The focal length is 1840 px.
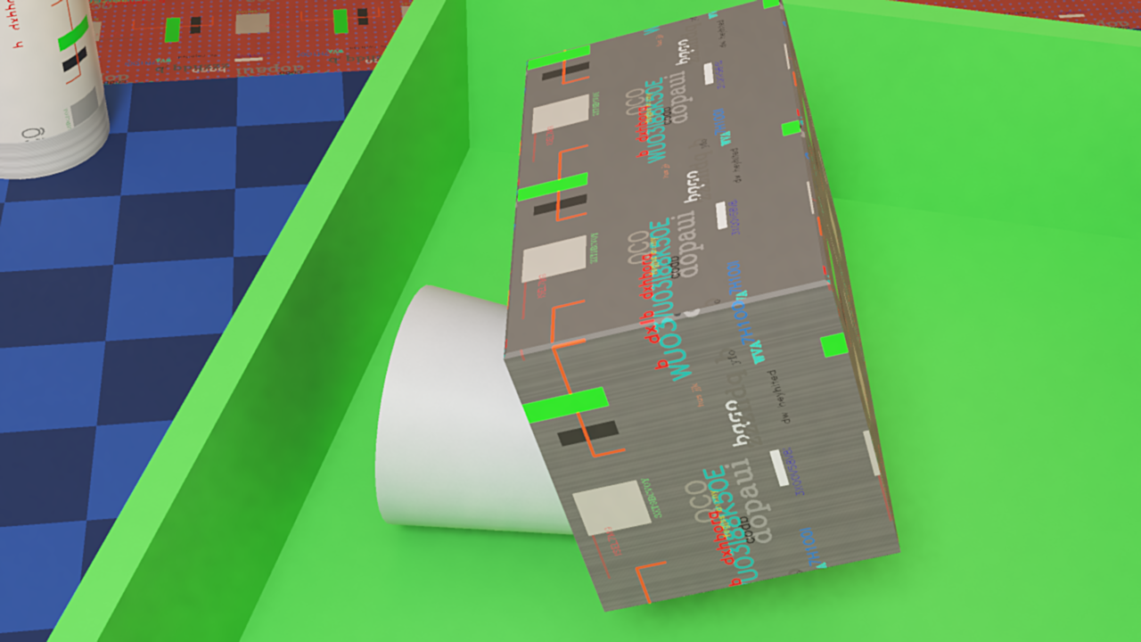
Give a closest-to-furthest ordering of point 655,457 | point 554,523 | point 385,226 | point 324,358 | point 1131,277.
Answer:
1. point 655,457
2. point 554,523
3. point 324,358
4. point 385,226
5. point 1131,277

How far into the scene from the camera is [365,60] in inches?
94.05

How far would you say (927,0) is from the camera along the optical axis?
2.530m

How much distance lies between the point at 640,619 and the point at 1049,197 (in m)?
0.223

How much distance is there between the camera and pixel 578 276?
1.273 ft

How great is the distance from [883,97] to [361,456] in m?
0.209

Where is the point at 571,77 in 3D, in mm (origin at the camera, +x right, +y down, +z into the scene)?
(0, -61, 461)

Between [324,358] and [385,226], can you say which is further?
[385,226]

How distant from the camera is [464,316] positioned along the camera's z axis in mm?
474

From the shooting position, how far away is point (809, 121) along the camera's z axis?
18.13 inches

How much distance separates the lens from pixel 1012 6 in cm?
252.1

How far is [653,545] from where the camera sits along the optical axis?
403mm

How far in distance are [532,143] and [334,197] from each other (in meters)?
0.080

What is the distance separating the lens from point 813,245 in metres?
0.372

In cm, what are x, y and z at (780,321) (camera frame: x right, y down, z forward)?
(4.2, 0.0, 36.7)

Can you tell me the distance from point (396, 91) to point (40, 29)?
0.139 metres

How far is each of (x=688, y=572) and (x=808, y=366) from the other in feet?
0.202

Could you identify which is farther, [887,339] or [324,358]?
[887,339]

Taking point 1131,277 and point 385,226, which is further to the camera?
point 1131,277

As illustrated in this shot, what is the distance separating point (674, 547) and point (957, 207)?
25.5 cm

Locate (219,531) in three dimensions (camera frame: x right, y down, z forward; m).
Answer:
(-0.085, 0.051, 0.443)

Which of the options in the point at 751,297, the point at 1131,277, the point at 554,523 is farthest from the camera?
the point at 1131,277

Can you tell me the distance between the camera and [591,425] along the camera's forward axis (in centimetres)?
38.3
